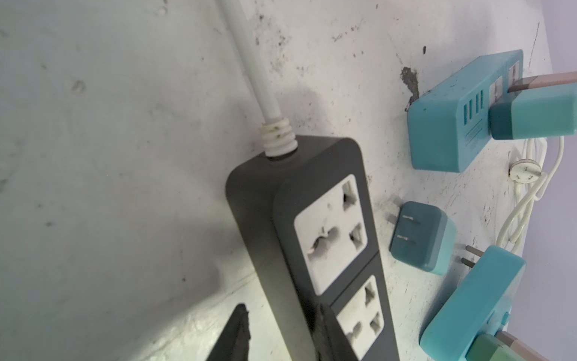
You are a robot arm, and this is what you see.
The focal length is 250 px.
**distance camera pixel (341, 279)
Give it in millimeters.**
About 105 mm from the camera.

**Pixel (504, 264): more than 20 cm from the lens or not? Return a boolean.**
True

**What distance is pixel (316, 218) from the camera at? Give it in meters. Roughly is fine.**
About 0.09 m from the camera.

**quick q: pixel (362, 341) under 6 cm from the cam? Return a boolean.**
False

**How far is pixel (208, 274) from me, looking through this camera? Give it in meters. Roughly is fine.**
It's about 0.10 m away.

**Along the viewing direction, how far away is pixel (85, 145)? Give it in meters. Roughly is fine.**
Roughly 0.07 m from the viewpoint.

